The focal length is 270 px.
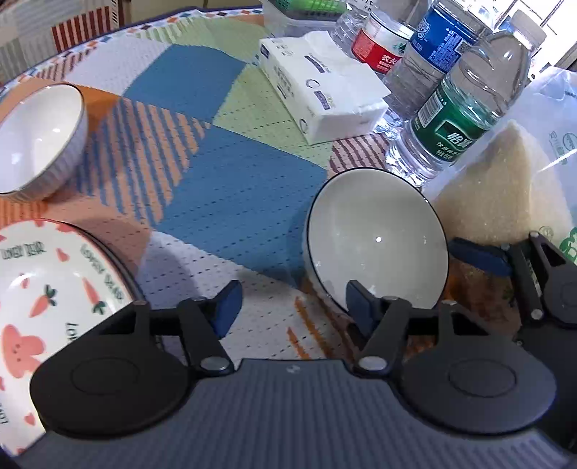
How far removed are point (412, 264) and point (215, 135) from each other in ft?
0.692

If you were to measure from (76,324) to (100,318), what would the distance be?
0.075ft

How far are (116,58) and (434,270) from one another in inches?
17.14

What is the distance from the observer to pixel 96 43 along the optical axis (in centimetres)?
25.9

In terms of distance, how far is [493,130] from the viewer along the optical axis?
183mm

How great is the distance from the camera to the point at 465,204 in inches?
8.18

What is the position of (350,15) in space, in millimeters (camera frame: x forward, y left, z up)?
(262, -75, 264)

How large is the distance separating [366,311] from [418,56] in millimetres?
237

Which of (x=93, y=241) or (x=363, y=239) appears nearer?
(x=93, y=241)

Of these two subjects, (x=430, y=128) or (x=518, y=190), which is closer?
(x=518, y=190)

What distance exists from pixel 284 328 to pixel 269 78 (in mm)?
267

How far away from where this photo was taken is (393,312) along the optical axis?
86 millimetres

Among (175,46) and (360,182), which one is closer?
(360,182)

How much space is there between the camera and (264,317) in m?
0.193

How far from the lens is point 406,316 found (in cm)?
8.2

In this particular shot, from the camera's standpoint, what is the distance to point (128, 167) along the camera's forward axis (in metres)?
0.209

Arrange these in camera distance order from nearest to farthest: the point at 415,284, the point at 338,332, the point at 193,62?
the point at 415,284 → the point at 338,332 → the point at 193,62

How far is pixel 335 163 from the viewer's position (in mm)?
266

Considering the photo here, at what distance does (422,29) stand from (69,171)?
33.7cm

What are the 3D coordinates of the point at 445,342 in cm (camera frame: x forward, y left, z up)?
(6.1, -4.4, -3.4)

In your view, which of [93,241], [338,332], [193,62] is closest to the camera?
[93,241]

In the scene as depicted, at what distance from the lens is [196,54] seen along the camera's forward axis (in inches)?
11.27

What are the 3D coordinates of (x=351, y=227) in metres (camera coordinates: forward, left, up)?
(0.185, -0.041, -0.003)
